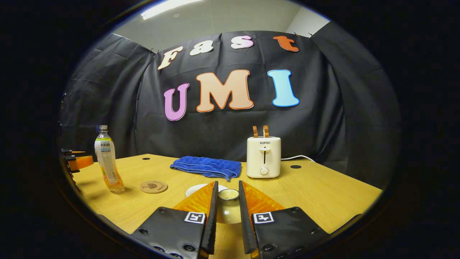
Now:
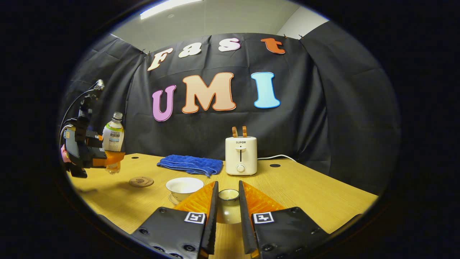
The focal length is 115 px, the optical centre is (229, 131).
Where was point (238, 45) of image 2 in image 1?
[250, 42]
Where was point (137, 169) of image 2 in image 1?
[148, 172]
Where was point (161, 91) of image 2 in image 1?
[173, 90]
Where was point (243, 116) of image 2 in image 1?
[261, 114]
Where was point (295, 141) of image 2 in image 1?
[315, 141]
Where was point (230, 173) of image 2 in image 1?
[252, 176]
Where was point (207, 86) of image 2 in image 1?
[223, 84]
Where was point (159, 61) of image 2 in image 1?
[170, 59]
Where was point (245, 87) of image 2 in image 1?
[263, 84]
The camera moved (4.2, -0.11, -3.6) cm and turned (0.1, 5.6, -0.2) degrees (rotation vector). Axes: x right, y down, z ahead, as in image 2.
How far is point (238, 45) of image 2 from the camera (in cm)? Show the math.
Match in image 1: (250, 42)
Lens distortion: too large to triangulate
Estimated depth ≈ 75.1 cm
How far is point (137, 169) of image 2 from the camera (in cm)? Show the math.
Match in image 1: (148, 172)
Lens distortion: too large to triangulate
Estimated depth ≈ 40.7 cm
